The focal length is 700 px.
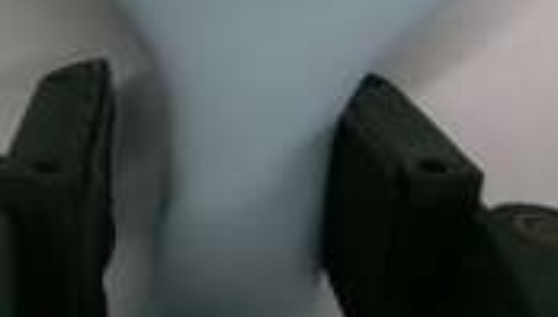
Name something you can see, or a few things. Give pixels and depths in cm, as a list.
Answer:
- brush [242,27]: 7.6 cm

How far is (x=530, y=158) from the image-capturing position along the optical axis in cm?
12.1

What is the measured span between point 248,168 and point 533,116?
0.196 ft

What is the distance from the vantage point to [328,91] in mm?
81

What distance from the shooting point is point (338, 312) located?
0.393 feet

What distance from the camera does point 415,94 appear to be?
11.7 centimetres

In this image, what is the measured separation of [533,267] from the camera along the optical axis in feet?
0.23

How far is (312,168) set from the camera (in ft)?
0.28

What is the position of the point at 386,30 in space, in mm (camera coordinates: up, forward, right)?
(14, 79, 12)

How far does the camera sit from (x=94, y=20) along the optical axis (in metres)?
0.11

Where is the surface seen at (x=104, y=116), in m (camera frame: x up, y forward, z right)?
(0.005, 0.088, -0.023)

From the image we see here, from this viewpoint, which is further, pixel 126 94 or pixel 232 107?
pixel 126 94

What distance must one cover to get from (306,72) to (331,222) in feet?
0.07

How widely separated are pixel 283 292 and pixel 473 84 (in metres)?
0.05

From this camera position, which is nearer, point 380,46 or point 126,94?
point 380,46

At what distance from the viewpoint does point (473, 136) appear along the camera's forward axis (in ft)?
0.39
